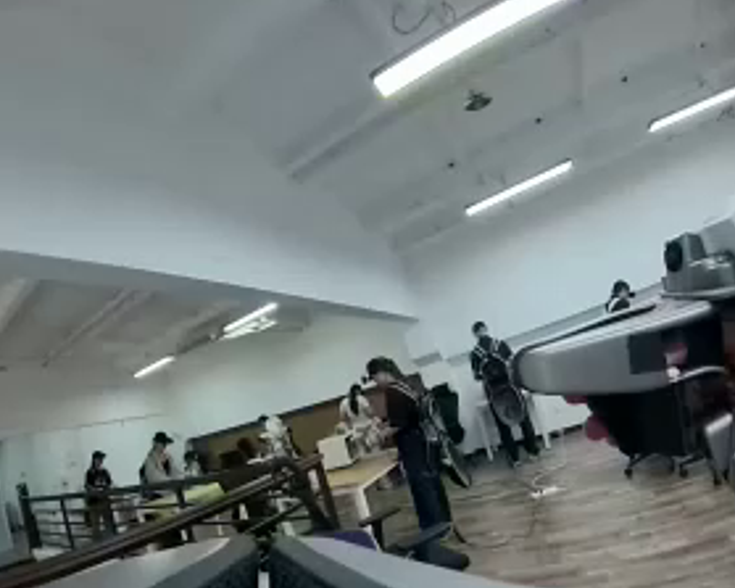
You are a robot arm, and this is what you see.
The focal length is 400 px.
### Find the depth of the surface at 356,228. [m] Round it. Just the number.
4.46

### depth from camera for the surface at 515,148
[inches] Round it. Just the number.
178

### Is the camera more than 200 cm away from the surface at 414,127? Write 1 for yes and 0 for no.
1

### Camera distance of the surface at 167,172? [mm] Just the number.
2036

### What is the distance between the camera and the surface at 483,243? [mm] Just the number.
5254

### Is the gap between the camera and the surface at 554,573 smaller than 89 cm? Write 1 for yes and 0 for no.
0

